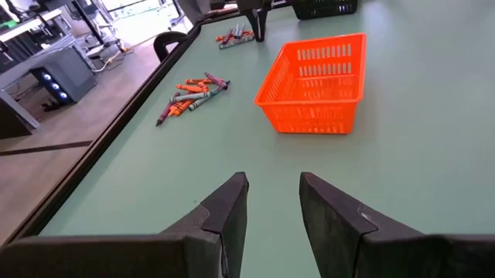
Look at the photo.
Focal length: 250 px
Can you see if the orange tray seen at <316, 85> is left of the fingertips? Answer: No
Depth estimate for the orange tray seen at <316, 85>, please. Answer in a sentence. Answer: The distance between the lens and the orange tray seen at <316, 85> is 37.5 centimetres.
